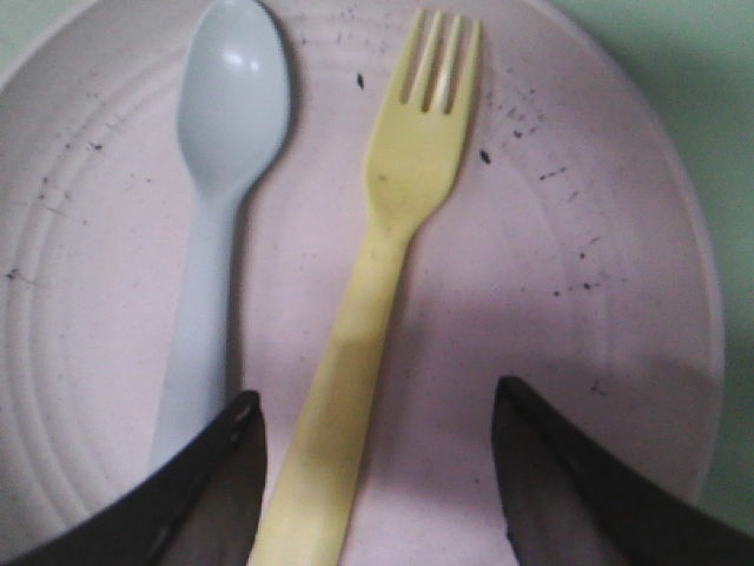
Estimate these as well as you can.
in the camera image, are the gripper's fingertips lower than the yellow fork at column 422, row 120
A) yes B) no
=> A)
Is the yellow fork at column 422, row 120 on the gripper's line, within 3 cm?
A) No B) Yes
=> A)
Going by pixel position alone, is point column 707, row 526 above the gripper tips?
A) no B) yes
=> A)
